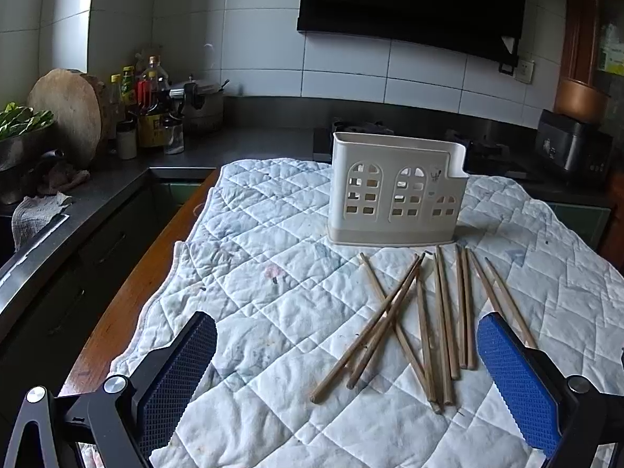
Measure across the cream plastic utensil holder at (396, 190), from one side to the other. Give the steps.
True size ≈ 15.6 cm
Opposite edges: (395, 245), (402, 137)
Apparent size = √((402 − 395)² + (245 − 137)²) = 108 px
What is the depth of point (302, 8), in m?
0.98
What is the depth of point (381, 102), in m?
1.24
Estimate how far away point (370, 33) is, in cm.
105.0
